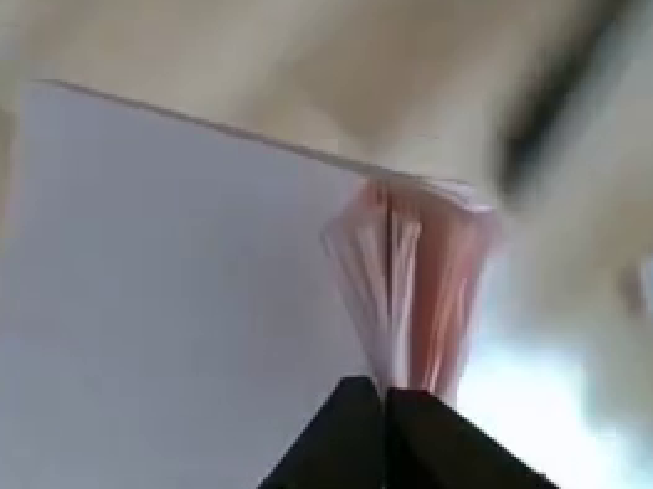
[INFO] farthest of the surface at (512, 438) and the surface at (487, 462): The surface at (512, 438).
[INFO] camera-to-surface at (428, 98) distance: 21cm.
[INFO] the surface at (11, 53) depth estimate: 17cm.
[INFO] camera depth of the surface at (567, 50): 21cm.
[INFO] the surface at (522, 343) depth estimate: 27cm.
